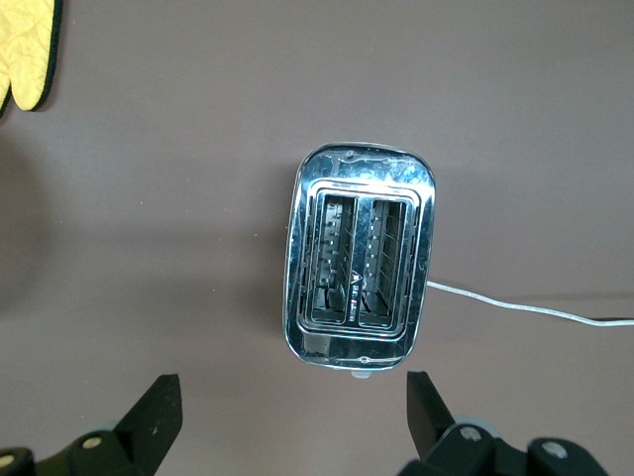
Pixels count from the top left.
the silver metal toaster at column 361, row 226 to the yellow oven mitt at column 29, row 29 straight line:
55.4 cm
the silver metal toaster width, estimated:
15.5 cm
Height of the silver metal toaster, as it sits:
18.0 cm
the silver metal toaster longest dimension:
24.6 cm
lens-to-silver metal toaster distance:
40.7 cm
